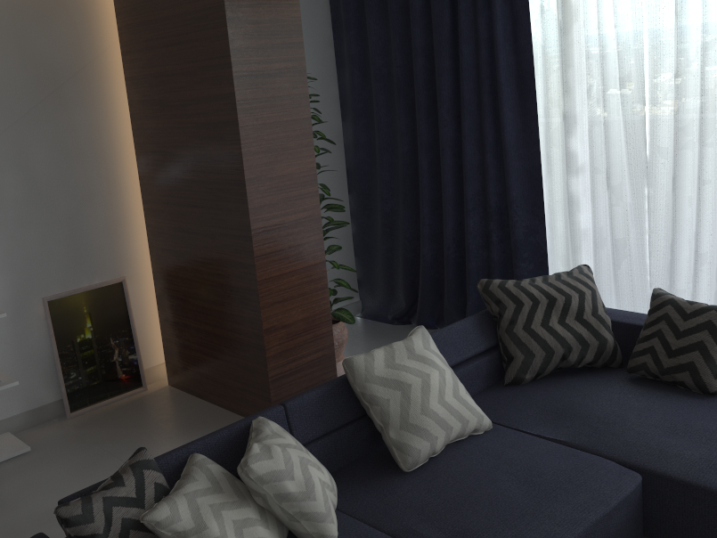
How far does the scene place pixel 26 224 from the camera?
419 cm

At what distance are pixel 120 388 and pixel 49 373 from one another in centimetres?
43

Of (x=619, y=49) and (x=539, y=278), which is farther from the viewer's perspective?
(x=619, y=49)

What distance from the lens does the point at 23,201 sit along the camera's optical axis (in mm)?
4166

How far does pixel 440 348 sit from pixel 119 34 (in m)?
2.50

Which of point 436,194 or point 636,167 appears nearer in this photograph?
point 636,167

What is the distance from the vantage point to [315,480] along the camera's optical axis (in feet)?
8.17

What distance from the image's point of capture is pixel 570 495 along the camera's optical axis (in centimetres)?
265

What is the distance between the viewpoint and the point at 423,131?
497 cm

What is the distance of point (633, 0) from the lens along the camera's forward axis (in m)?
3.90

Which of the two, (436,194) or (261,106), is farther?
(436,194)

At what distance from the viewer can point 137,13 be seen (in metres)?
4.10

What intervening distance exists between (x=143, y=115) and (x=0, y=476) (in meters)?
1.98

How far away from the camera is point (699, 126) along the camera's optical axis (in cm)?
383

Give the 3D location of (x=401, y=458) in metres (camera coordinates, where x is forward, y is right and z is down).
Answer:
(2.85, 0.15, 0.67)

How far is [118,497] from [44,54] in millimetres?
2822

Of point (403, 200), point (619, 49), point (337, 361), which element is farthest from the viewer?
point (403, 200)

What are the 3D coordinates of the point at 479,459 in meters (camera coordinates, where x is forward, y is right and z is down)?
(2.91, 0.44, 0.69)

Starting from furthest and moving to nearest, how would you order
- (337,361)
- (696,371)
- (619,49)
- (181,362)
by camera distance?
(337,361)
(181,362)
(619,49)
(696,371)

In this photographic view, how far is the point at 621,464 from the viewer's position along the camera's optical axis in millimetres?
2859

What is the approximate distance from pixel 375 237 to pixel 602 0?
7.44 ft

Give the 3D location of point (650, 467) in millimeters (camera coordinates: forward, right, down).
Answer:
(2797, 1013, 686)

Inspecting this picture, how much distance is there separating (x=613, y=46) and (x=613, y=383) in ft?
5.84
